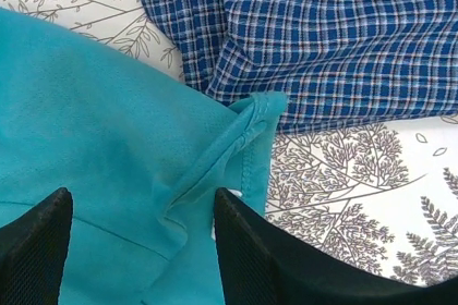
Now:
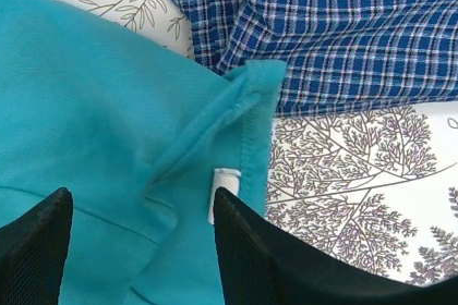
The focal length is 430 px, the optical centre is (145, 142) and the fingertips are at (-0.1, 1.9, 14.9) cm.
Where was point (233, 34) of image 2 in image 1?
[219, 64]
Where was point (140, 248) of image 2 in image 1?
[151, 263]
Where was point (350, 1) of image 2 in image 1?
[319, 34]
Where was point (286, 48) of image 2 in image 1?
[265, 76]
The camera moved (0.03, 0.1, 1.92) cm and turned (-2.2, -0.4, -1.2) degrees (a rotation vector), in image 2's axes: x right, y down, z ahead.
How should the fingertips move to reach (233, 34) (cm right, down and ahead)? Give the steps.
Match in image 1: (219, 64)
Lens distortion: small
Corrected for the turn = (219, 64) rotated by (2.2, 0.4, 1.2) degrees = (224, 48)
Disparity in y = 48 - 34 = 14 px
Pixels from centre = 48 - 142 = -94 px
Depth = (focal length · move down - pixels from centre · move ahead) / disparity = (430 · 0.1 - (-94) · 1.92) / 14 = (43 - (-180.48)) / 14 = 223.48 / 14 = 16.0 cm
Right of the camera = (x - centre x) · depth / focal length = (233 - 145) · 16.0 / 430 = 3.3 cm
Down from the camera = (y - centre y) · depth / focal length = (34 - 142) · 16.0 / 430 = -4.0 cm
Offset = (right, down, depth) - fingertips = (3.3, -4.0, 16.0) - (-0.1, 1.9, 14.9) = (3.4, -5.9, 1.1) cm
If I closed now, would that point be between the fingertips? no
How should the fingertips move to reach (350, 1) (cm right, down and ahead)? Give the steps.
Match in image 1: (319, 34)
Lens distortion: small
Corrected for the turn = (319, 34) rotated by (2.2, 0.4, 1.2) degrees = (327, 20)
Disparity in x = 327 - 350 = -23 px
Pixels from centre = 327 - 145 = 182 px
Depth = (focal length · move right - pixels from centre · move ahead) / disparity = (430 · 0.03 - 182 · 1.92) / (-23) = (12.9 - 349.44) / (-23) = -336.54 / (-23) = 14.6 cm
Right of the camera = (x - centre x) · depth / focal length = (350 - 145) · 14.6 / 430 = 7.0 cm
Down from the camera = (y - centre y) · depth / focal length = (1 - 142) · 14.6 / 430 = -4.8 cm
Offset = (right, down, depth) - fingertips = (7.0, -4.8, 14.6) - (-0.1, 1.9, 14.9) = (7.1, -6.7, -0.3) cm
If I closed now, would that point be between the fingertips? no
